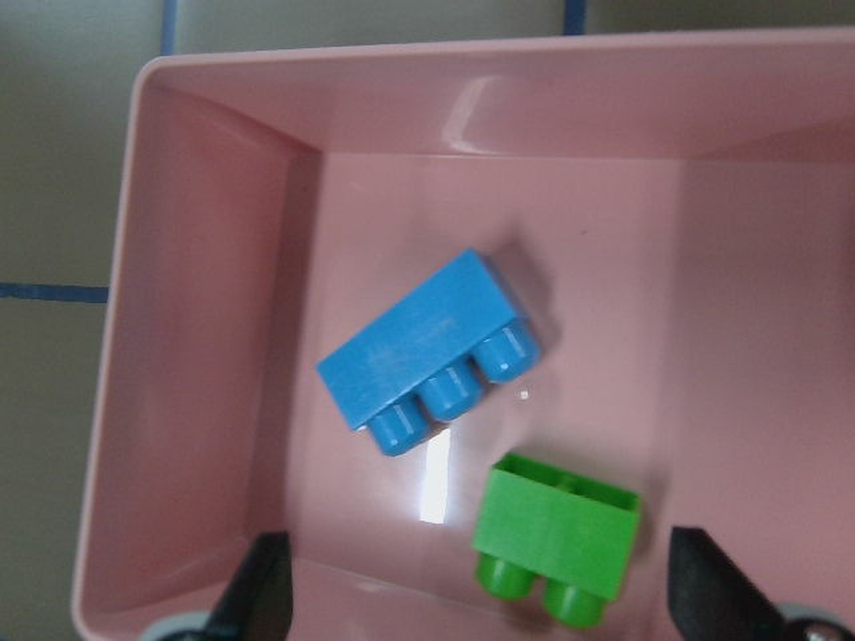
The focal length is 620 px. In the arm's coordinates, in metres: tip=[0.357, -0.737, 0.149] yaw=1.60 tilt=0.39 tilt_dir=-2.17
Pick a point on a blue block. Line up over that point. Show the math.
Blue block: at (458, 321)
Going straight down, the gripper lands at: (542, 481)
Gap right in the picture ~ -0.033 m
Gap up in the picture ~ 0.070 m
Picture right, in the arm's axes = (cos(yaw), sin(yaw)) = (cos(1.60), sin(1.60)) = (-0.029, 1.000)
Picture up, in the arm's axes = (-sin(yaw), cos(yaw)) = (-1.000, -0.029)
Move = gap right * picture right + gap up * picture up = -0.033 * (-0.029, 1.000) + 0.070 * (-1.000, -0.029) = (-0.069, -0.035) m
Target = tip + move = (0.357, -0.737) + (-0.069, -0.035) = (0.288, -0.772) m
Distance to move = sqrt((-0.069)**2 + (-0.035)**2) = 0.077 m
Lined up to begin with (within 0.02 m)? 0.077 >= 0.02, so no
